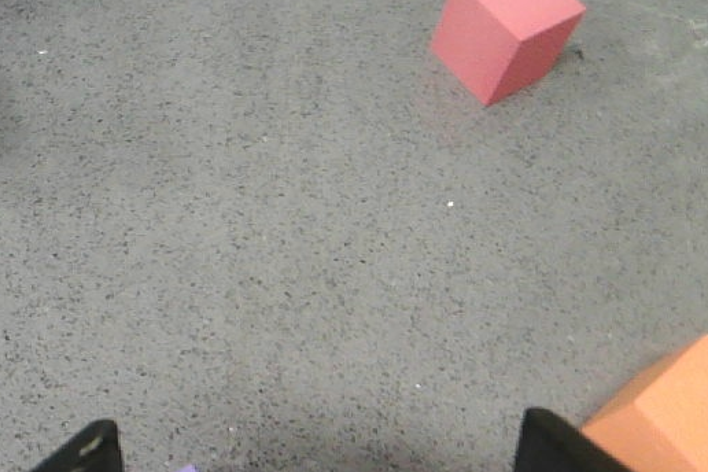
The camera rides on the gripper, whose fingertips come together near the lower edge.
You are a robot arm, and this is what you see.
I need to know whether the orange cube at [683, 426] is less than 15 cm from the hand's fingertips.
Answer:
no
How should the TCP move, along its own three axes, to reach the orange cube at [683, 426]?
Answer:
right: 15.9 cm, then down: 9.7 cm, then forward: 16.6 cm
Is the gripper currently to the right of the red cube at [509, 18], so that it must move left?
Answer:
no
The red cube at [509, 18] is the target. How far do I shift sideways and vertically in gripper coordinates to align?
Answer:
right: 11.1 cm, then up: 7.5 cm
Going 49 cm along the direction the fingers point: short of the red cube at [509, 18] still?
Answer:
no
